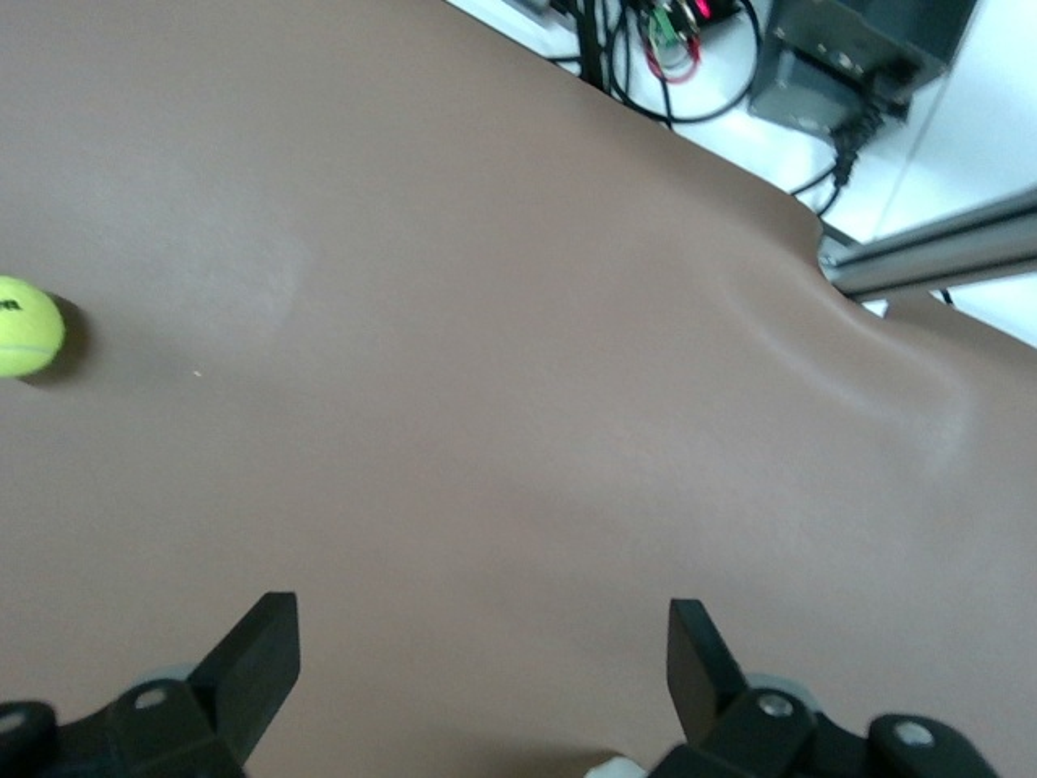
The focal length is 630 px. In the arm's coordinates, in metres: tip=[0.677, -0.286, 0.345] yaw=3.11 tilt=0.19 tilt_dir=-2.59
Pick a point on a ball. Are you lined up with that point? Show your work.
Ball: at (29, 316)
Where the gripper would land: (445, 479)
Offset right in the image ~ -0.278 m
Offset up in the image ~ 0.124 m
Image right, in the arm's axes = (cos(yaw), sin(yaw)) = (cos(3.11), sin(3.11)) = (-1.000, 0.032)
Image up, in the arm's axes = (-sin(yaw), cos(yaw)) = (-0.032, -1.000)
Move = offset right * image right + offset up * image up = -0.278 * (-1.000, 0.032) + 0.124 * (-0.032, -1.000) = (0.274, -0.133) m
Target = tip + move = (0.677, -0.286) + (0.274, -0.133) = (0.951, -0.419) m
Length of the move = sqrt(0.274**2 + (-0.133)**2) = 0.305 m
Lined up (within 0.02 m)? 0.305 >= 0.02, so no
